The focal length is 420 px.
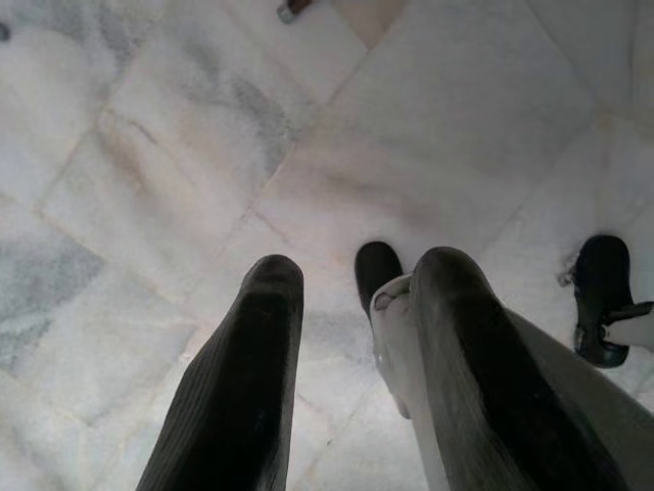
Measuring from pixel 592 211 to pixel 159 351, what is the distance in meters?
0.690

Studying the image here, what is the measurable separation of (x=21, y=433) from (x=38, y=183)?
40.3cm

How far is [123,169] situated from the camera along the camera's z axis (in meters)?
0.645

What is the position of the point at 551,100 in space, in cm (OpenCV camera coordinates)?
(32.6, -20.9, 61.4)

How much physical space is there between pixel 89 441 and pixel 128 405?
0.090 meters

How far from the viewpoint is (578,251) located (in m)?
0.627

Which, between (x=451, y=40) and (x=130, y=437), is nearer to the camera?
(x=451, y=40)

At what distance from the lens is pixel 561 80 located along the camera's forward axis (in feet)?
2.008

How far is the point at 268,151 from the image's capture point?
63.3 centimetres

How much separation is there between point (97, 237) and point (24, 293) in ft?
0.497

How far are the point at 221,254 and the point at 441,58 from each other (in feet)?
1.435

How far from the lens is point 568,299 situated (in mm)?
628

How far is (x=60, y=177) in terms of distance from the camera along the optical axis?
2.137 ft

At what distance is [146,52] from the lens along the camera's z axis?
63.3 cm

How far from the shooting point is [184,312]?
0.654m

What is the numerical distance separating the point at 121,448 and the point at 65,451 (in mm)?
92

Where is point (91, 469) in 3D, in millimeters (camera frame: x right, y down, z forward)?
(-383, 364, 682)

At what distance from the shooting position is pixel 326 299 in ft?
2.105

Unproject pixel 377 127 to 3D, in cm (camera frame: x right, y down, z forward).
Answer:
(7.2, -17.2, 62.3)
